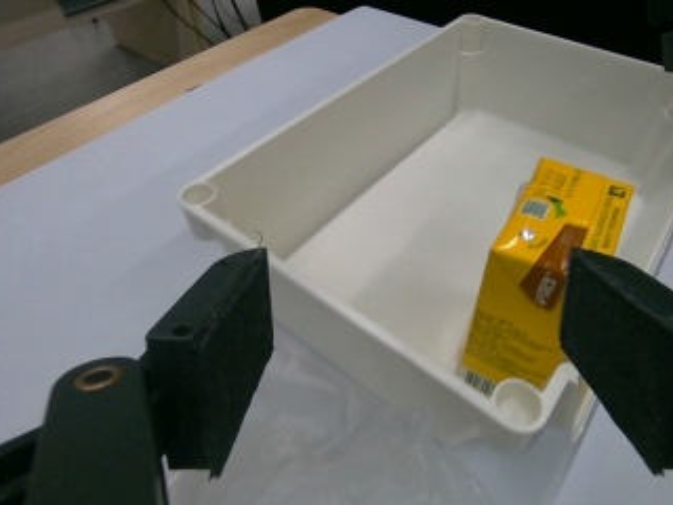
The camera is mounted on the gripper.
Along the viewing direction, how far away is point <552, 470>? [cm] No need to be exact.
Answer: approximately 20 cm
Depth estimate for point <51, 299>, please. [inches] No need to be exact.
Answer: approximately 12 in
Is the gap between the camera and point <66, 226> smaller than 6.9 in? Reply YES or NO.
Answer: NO
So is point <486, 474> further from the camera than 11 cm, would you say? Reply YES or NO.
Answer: YES
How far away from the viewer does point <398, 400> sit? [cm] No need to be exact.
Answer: approximately 20 cm
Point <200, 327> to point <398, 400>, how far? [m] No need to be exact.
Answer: approximately 0.15 m
